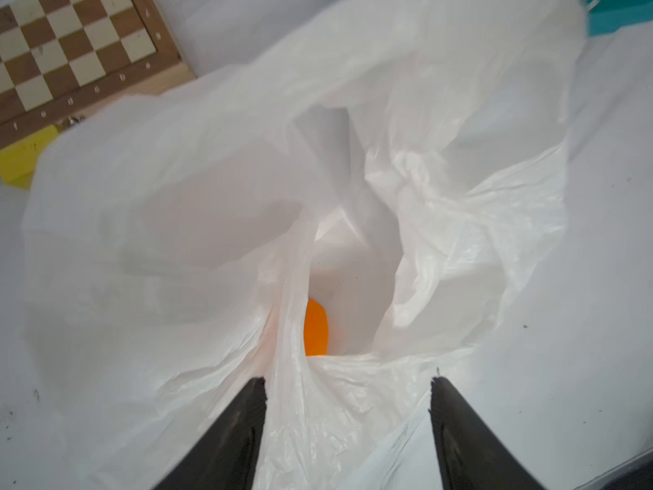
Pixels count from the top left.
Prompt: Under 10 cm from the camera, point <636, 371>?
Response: No

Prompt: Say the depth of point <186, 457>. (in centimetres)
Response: Maybe 6.7 cm.

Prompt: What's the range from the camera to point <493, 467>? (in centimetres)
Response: Somewhere near 5.8 cm.

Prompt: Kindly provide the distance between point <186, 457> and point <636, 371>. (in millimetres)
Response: Just about 440 mm.

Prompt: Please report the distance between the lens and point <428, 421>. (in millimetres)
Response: 280 mm.

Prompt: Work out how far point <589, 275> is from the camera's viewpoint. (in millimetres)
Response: 289 mm, roughly.

